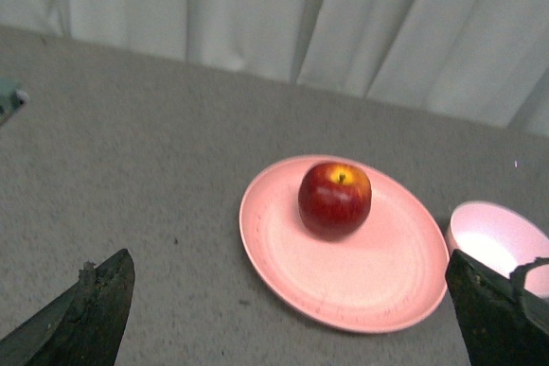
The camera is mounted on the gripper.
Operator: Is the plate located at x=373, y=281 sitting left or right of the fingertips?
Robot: Confirmed: right.
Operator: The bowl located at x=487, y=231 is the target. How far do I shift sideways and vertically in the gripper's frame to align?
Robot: The sideways and vertical offset from the gripper's axis to the bowl located at x=487, y=231 is 26.8 cm right and 19.5 cm down.
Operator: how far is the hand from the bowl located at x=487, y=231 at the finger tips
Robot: That's about 43.5 cm.
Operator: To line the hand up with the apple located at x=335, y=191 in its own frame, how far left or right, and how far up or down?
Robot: The gripper should go 7.1 cm right and 11.6 cm down.
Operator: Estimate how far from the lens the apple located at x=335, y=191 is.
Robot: It's 36.7 cm away.
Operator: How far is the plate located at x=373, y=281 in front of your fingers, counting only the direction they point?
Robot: Around 20.8 cm forward.
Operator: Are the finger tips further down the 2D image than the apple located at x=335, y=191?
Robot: Yes.
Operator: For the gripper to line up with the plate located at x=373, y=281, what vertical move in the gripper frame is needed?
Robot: Moving 20.5 cm down aligns it.
